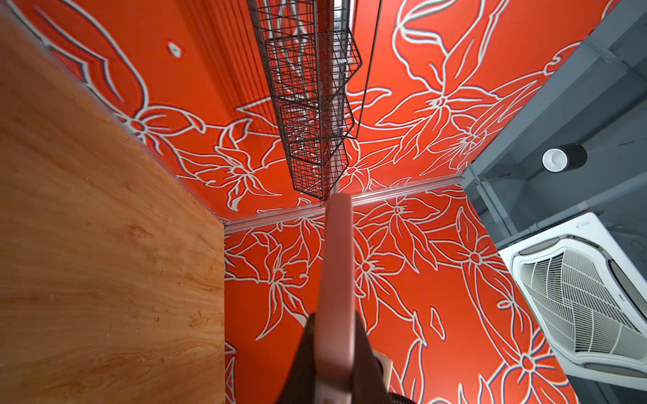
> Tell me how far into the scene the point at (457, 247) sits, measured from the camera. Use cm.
It's roughly 81.8 centimetres from the lens.
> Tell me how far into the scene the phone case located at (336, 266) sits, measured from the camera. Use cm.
It's roughly 7.2 centimetres from the lens.
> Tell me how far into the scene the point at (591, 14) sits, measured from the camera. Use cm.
It's roughly 44.5 centimetres from the lens.
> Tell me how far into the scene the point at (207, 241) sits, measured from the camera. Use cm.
It's roughly 62.6 centimetres from the lens.
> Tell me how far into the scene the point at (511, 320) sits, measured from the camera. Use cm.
It's roughly 71.5 centimetres from the lens.
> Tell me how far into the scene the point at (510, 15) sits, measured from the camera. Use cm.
It's roughly 41.0 centimetres from the lens.
